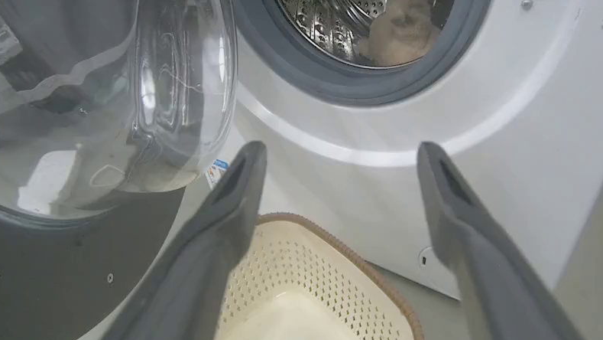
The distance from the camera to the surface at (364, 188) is 0.525 m.
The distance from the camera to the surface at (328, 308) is 0.594 m.
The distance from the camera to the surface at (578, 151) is 0.324 m.
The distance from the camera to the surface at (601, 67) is 0.273 m.
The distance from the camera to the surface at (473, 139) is 0.385 m.
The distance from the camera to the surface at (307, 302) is 0.617 m.
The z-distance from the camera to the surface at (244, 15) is 0.477 m.
